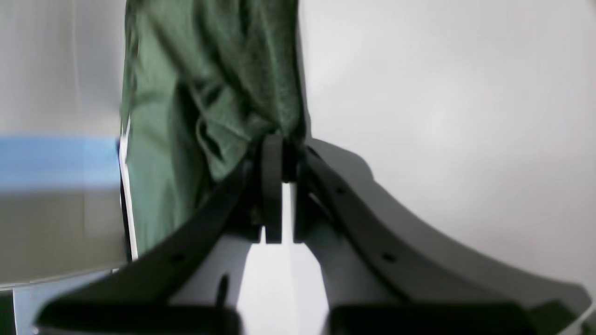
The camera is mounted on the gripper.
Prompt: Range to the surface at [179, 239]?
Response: It's about 63mm away.

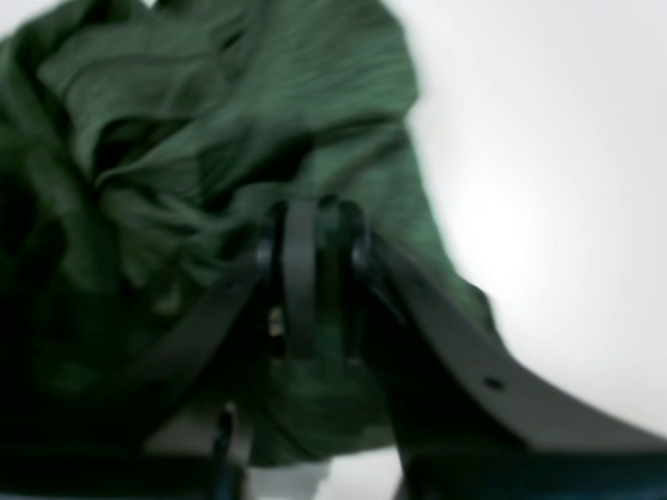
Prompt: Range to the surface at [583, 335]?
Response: It's about 148mm away.

